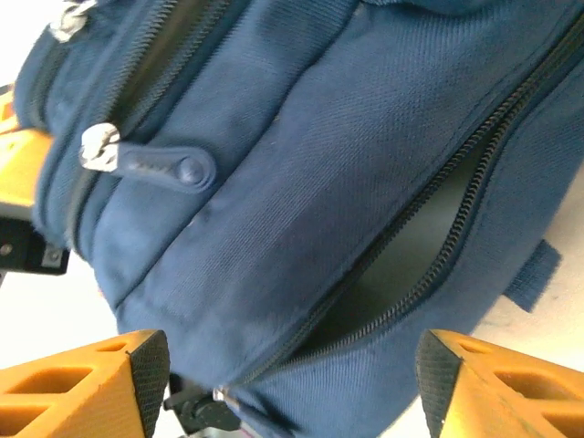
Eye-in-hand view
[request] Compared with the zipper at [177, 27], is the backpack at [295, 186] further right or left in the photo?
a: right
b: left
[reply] a
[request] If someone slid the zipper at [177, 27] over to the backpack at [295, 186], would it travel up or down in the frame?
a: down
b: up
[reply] a
